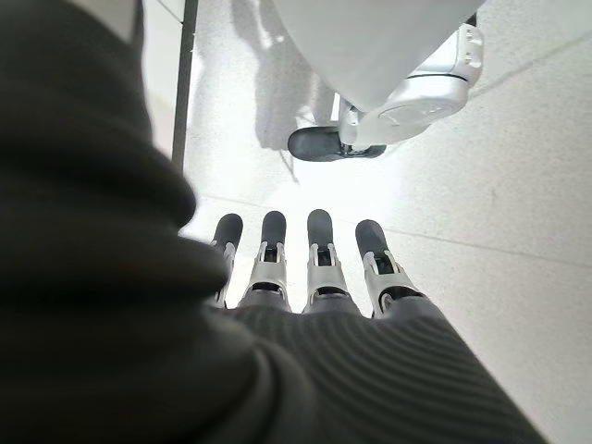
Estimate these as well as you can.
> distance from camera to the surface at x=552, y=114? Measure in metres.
Somewhere near 0.415 m.
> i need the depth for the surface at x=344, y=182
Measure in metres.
Roughly 0.511 m.
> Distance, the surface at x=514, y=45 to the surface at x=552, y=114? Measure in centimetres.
Roughly 12.1 cm in a straight line.
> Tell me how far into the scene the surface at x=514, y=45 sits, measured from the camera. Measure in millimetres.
It's roughly 409 mm from the lens.
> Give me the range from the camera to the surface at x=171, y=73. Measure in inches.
Depth: 16.9 in.
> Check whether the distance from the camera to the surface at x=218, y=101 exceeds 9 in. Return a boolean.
True
